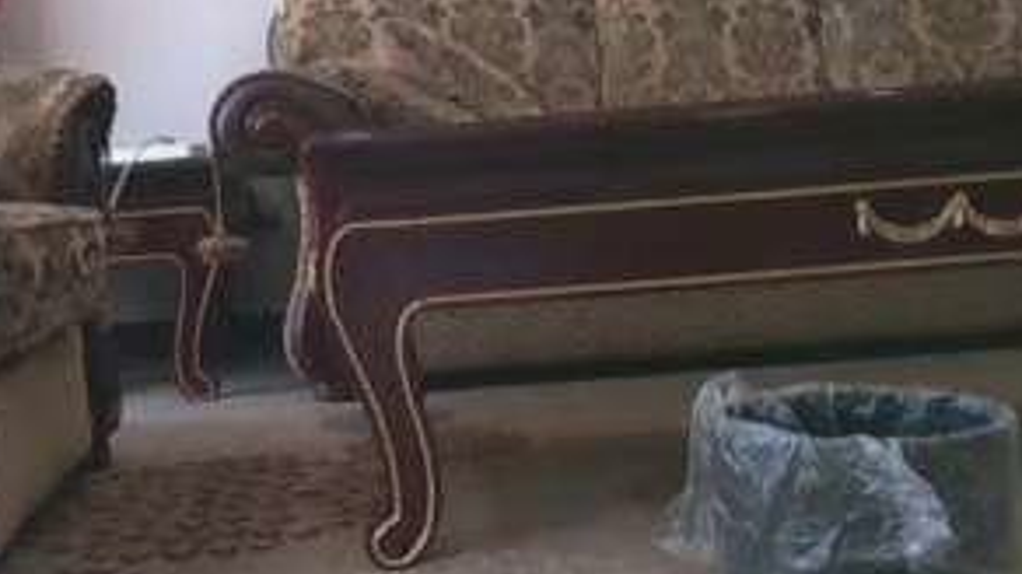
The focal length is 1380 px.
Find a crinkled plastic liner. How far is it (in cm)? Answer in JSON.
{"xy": [817, 481], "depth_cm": 95.0}
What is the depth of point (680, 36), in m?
3.240
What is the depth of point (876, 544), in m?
0.930
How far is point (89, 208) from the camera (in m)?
2.030
